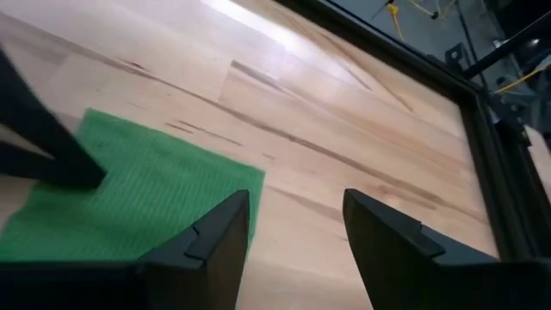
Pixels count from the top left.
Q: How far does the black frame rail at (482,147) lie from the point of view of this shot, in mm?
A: 310 mm, roughly.
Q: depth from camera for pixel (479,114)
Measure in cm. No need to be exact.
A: Its depth is about 33 cm.
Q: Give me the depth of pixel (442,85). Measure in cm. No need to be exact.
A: Estimated at 34 cm.
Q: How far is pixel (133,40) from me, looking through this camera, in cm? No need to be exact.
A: Roughly 18 cm.
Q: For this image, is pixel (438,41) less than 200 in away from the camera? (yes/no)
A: yes
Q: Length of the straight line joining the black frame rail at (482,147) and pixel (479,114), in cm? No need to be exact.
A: Approximately 4 cm.
